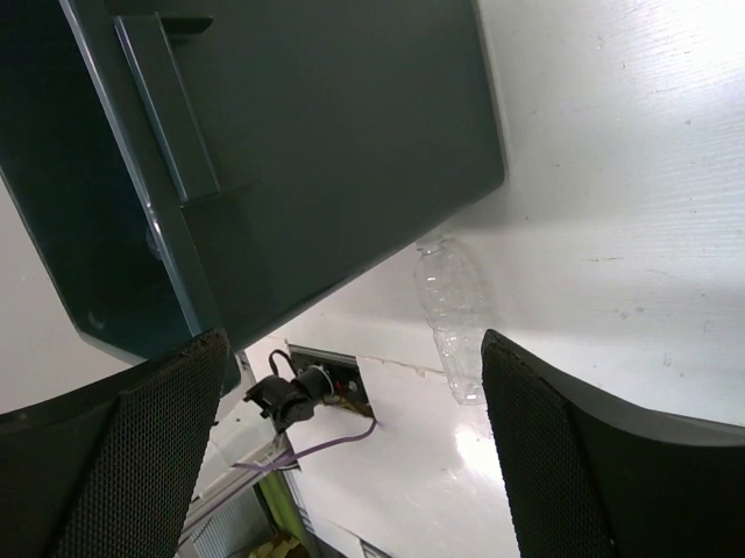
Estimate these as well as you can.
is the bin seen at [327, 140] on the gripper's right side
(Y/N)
N
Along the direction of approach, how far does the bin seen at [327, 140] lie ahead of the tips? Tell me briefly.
6.3 inches along the approach axis.
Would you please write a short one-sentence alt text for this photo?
A dark bin and a clear plastic bottle on a white surface, seen between two black gripper fingers.
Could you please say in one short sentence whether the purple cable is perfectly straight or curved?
The purple cable is curved.
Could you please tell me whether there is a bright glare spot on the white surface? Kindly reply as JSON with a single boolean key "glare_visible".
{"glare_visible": true}
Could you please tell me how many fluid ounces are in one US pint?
16 US fluid ounces
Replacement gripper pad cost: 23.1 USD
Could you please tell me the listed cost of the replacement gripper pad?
23.1 USD
